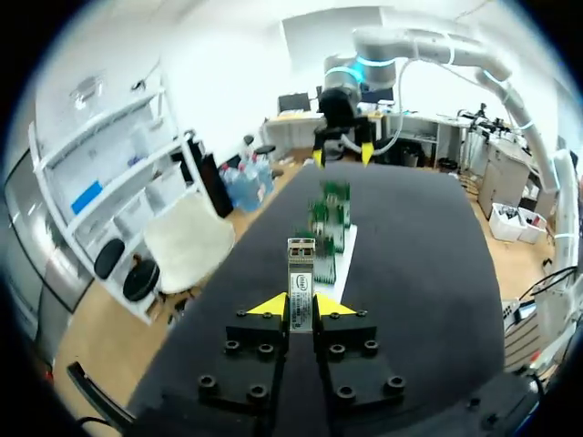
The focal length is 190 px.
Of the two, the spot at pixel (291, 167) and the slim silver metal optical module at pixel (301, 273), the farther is the spot at pixel (291, 167).
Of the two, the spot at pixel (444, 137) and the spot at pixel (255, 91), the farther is the spot at pixel (255, 91).
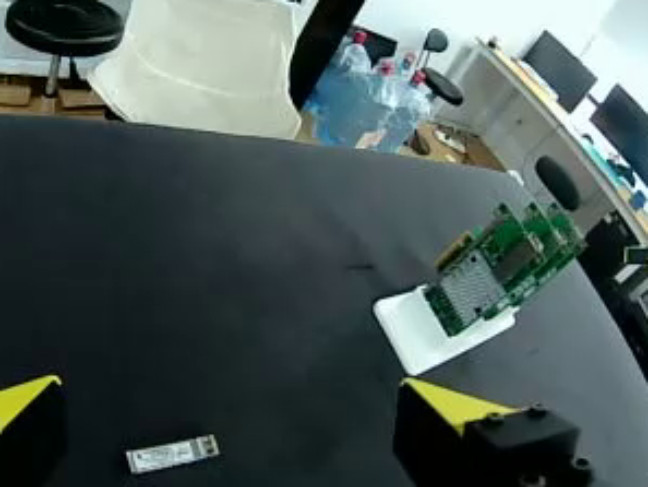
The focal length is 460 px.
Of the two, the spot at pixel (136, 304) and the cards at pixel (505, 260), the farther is the cards at pixel (505, 260).
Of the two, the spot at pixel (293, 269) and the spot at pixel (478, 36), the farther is the spot at pixel (478, 36).
